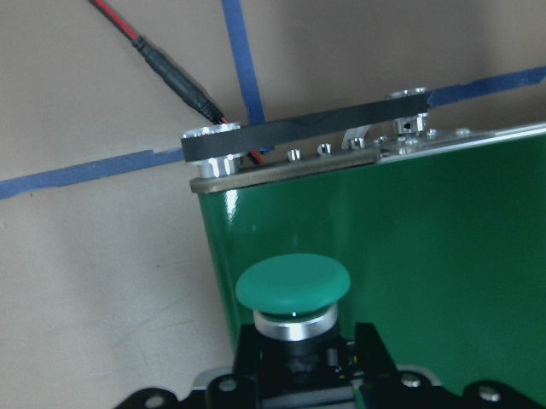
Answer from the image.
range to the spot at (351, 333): 19 centimeters
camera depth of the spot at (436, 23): 23 centimeters
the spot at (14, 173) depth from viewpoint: 22 centimeters
